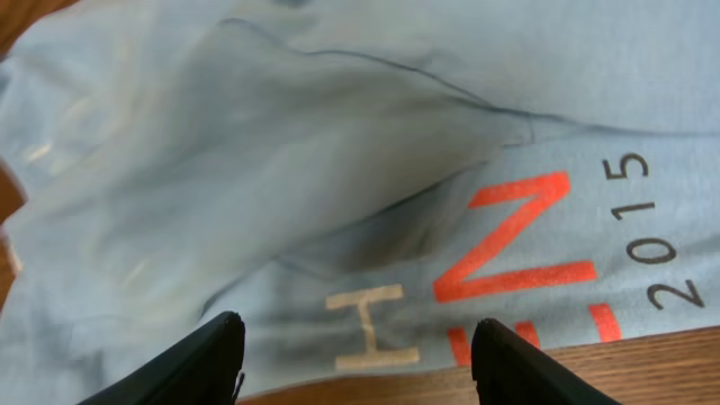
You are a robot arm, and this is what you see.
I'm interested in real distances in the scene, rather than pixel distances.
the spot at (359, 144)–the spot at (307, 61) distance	3.4 centimetres.
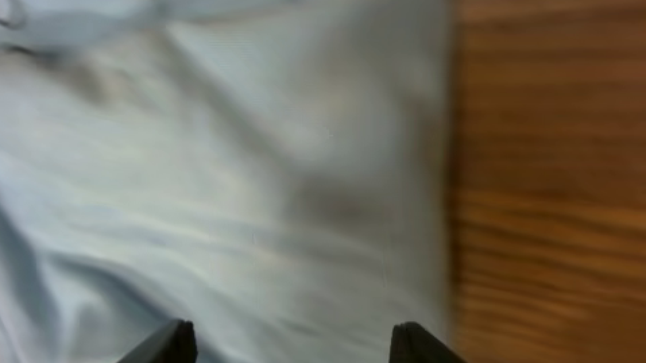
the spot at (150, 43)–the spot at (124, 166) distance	4.8 centimetres.
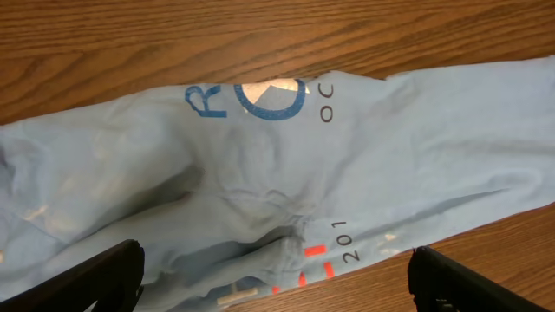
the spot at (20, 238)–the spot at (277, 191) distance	18.9 centimetres.
